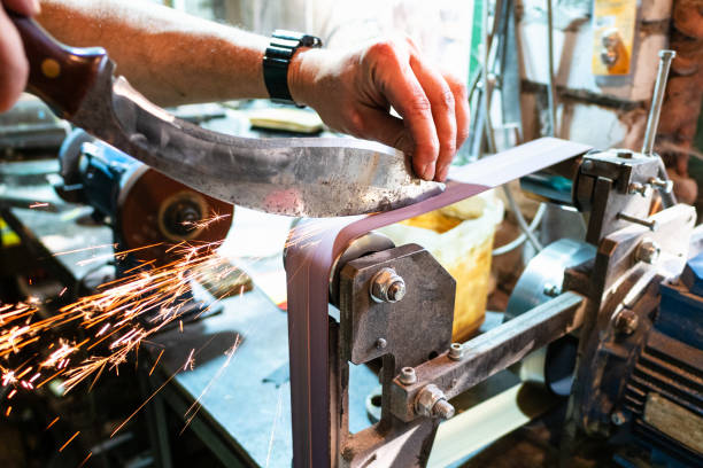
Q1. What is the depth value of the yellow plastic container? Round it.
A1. 0.88m

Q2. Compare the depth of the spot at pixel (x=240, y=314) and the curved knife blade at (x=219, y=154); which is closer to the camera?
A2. the curved knife blade at (x=219, y=154)

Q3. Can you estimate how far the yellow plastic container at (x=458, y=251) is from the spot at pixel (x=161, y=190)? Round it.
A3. 0.38m

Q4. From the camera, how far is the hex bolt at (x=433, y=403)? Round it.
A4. 0.58m

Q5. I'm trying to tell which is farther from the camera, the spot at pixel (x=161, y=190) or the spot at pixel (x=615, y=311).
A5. the spot at pixel (x=161, y=190)

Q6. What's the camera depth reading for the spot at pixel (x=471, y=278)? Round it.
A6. 0.92m

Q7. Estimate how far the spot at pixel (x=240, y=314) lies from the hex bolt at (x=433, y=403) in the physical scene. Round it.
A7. 0.44m

